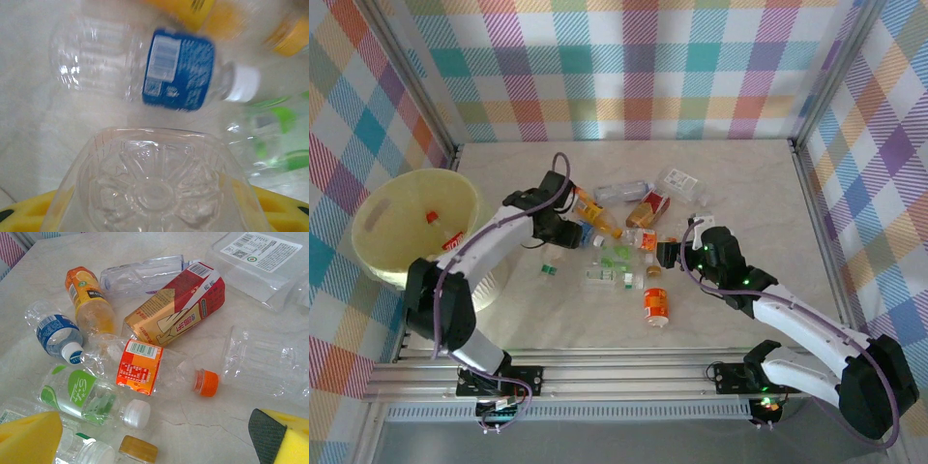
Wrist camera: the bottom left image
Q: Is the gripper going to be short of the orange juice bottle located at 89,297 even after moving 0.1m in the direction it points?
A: Yes
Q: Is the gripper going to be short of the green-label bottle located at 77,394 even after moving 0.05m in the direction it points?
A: Yes
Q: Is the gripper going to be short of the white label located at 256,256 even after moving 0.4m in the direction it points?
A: No
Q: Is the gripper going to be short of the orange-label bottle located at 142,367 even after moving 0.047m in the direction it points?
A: Yes
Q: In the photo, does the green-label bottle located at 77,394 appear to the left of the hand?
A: Yes
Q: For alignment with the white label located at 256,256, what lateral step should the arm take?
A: Right by 14.0cm
